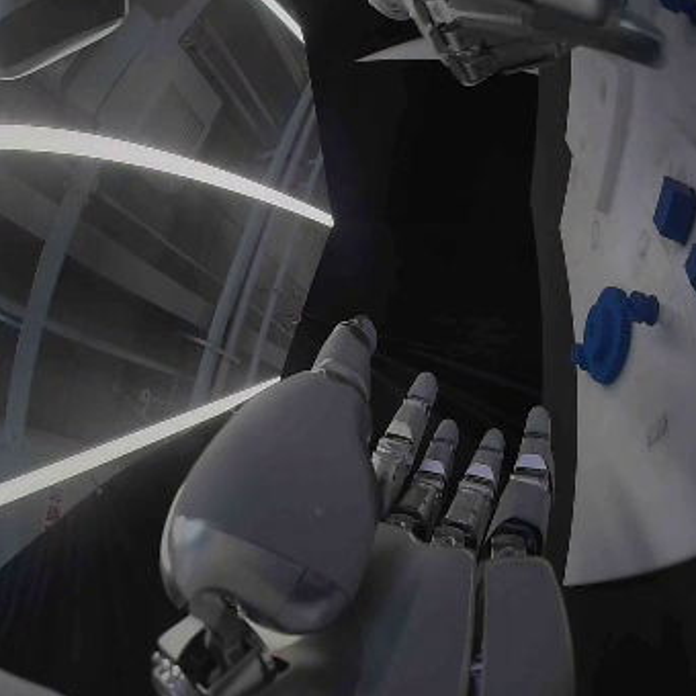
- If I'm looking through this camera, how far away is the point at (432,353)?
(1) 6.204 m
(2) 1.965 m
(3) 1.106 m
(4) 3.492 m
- (3) 1.106 m
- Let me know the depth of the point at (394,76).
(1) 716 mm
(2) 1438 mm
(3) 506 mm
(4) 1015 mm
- (4) 1015 mm
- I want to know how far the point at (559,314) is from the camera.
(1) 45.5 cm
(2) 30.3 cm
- (2) 30.3 cm
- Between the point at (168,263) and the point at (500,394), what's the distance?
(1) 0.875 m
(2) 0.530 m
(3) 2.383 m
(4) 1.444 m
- (3) 2.383 m
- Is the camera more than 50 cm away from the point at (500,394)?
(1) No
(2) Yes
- (2) Yes
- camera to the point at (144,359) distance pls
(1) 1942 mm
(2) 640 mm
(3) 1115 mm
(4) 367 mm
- (1) 1942 mm
